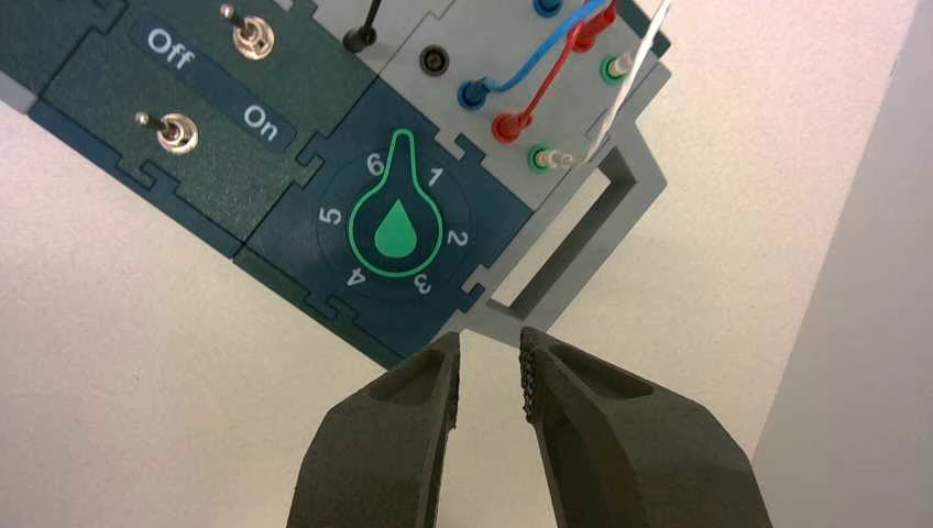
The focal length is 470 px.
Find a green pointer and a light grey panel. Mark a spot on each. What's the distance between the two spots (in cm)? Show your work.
Green pointer: pixel (396, 227), depth ~ 20.6 cm
Light grey panel: pixel (495, 61), depth ~ 22.0 cm
Difference across the image ~ 9.1 cm
Depth difference = 22.0 - 20.6 = 1.4 cm
Total distance = sqrt(difference across the image**2 + depth difference**2) = sqrt(9.1**2 + 1.4**2) = 9.2 cm
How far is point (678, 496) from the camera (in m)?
0.070
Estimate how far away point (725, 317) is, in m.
0.370
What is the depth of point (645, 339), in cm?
36.2
